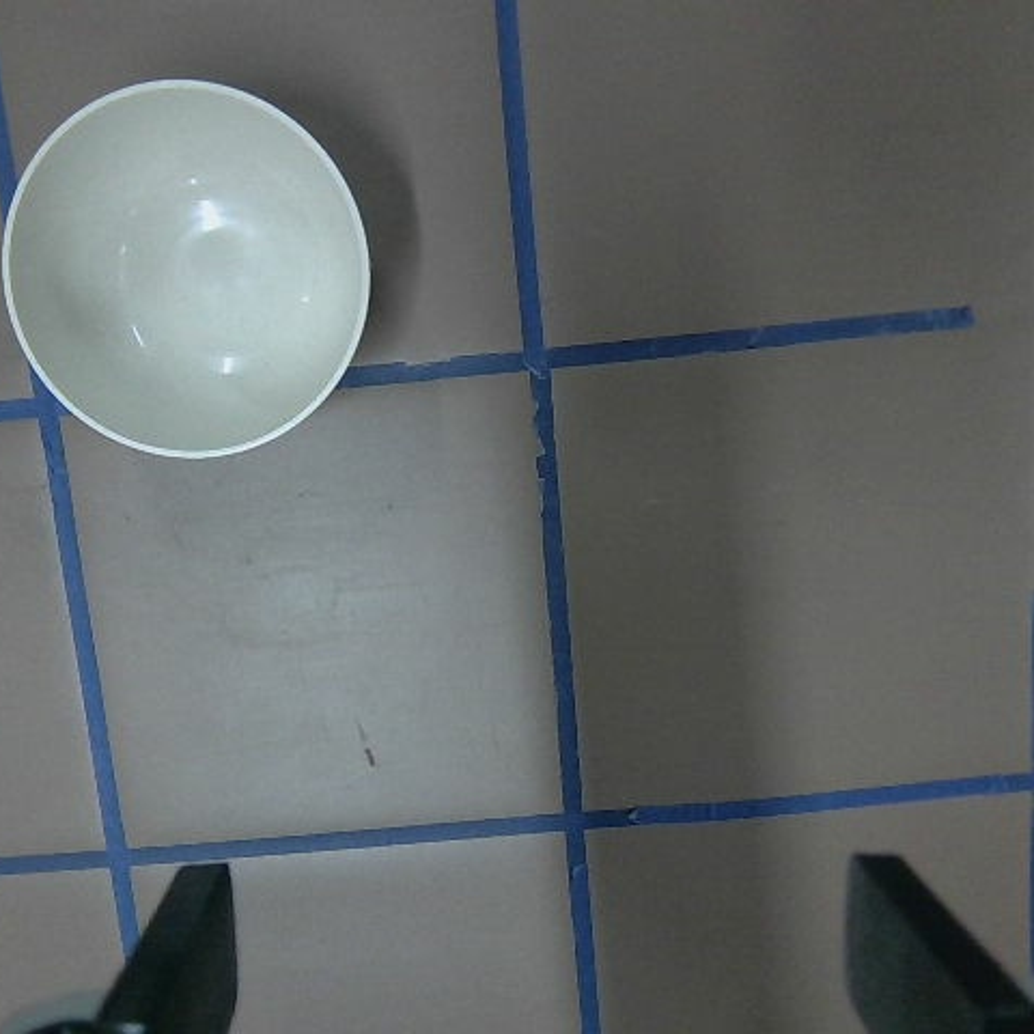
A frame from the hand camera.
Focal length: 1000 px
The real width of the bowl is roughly 0.150m.
